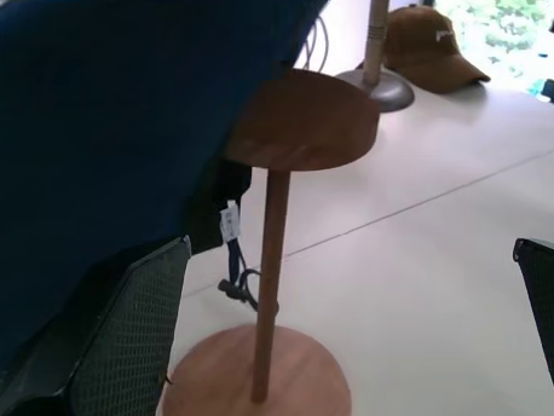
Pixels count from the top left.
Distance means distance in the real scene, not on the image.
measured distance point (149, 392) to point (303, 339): 12.4 inches
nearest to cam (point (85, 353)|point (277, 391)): point (85, 353)
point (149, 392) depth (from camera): 3.1 inches
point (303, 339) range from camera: 15.0 inches
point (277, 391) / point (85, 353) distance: 12.1 inches
